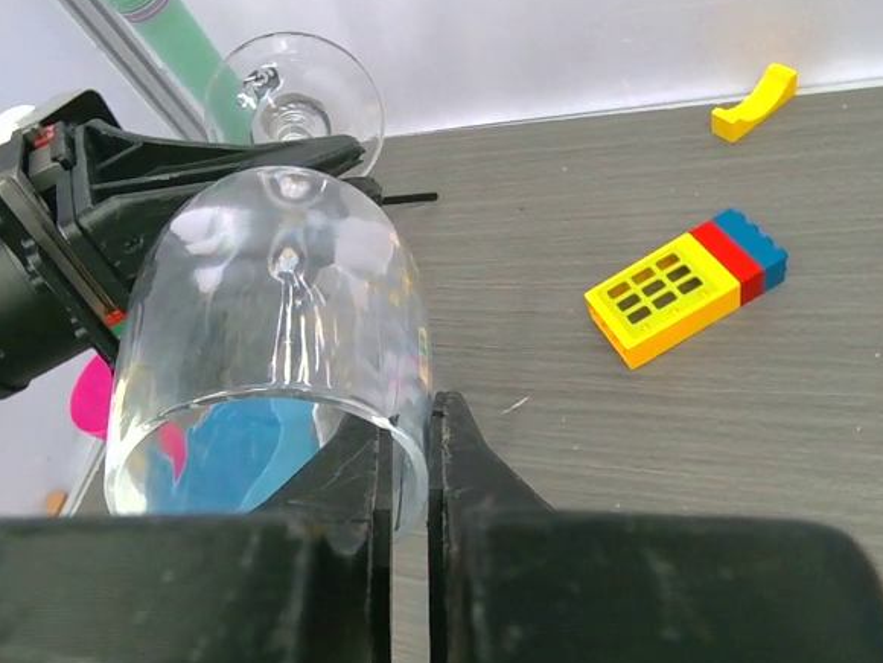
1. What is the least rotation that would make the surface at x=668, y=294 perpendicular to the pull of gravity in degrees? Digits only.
2
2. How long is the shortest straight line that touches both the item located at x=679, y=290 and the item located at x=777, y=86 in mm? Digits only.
133
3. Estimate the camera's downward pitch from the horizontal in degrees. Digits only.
51
